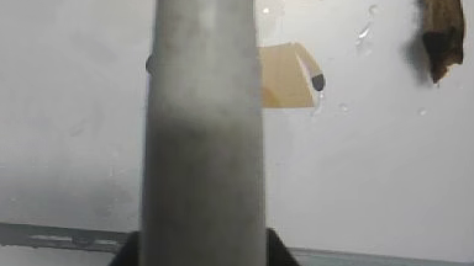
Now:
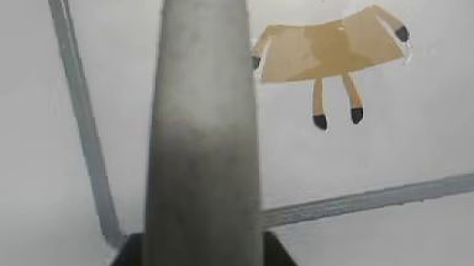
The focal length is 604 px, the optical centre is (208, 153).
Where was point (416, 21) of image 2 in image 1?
[335, 73]
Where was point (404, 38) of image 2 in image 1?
[318, 87]
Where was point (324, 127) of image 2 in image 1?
hidden
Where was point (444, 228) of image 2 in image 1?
out of view
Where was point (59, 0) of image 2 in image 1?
out of view
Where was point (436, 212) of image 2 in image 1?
out of view
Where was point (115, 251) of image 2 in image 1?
out of view
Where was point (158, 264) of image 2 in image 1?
on the gripper
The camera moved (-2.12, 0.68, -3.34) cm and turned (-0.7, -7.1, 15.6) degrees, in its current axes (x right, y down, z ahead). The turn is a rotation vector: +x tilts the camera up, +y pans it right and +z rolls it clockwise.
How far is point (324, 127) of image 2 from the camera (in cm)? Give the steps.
Same point in image 1: hidden, so can't triangulate
Estimated depth ≈ 26.1 cm
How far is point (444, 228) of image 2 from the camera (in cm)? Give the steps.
Same point in image 1: out of view, so can't triangulate
Estimated depth ≈ 27.1 cm
